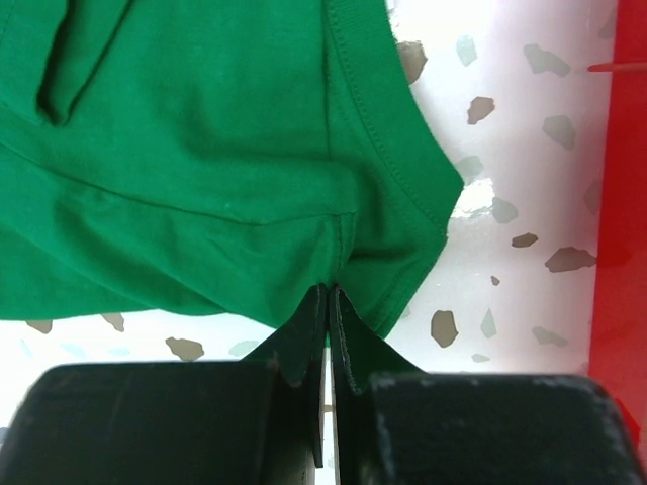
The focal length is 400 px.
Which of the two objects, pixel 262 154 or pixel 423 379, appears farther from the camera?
pixel 262 154

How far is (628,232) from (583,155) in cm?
3.4

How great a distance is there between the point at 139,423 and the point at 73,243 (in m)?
0.167

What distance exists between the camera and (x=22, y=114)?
0.482 feet

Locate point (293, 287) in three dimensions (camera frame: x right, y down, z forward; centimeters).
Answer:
(-1.6, 1.6, 17.0)

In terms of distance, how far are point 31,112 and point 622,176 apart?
21.5 cm

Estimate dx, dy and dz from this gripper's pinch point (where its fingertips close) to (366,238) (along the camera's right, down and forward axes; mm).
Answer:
(16, -22, 14)

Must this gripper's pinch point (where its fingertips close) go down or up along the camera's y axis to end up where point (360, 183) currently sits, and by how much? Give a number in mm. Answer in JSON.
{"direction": "up", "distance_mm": 43}

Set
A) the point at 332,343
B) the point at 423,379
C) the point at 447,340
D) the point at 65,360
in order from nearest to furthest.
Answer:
the point at 423,379 < the point at 332,343 < the point at 447,340 < the point at 65,360

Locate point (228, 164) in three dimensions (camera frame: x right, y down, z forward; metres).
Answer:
(-0.040, -0.033, 0.154)

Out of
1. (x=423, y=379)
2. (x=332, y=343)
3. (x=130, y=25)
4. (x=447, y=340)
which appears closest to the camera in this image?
(x=423, y=379)

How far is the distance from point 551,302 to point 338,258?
9.9 centimetres

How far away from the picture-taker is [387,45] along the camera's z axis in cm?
13.9

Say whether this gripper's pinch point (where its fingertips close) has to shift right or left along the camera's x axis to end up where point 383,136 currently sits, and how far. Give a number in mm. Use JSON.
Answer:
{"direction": "right", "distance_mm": 21}

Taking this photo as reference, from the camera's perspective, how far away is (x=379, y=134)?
14.9 centimetres

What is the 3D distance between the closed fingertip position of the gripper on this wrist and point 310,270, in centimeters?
2.0

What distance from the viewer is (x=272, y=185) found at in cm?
15.5

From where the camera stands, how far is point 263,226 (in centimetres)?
16.3

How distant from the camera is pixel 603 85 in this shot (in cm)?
14.2

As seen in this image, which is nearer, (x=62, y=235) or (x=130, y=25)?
(x=130, y=25)

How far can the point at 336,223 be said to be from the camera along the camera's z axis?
15.8 cm

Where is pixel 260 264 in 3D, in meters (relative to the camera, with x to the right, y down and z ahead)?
(-0.030, 0.006, 0.167)

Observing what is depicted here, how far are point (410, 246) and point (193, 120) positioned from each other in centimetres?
9.9

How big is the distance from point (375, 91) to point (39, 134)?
13.2 cm

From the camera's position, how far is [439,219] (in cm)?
16.1

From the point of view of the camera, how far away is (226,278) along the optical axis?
0.172m

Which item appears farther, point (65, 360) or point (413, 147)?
point (65, 360)
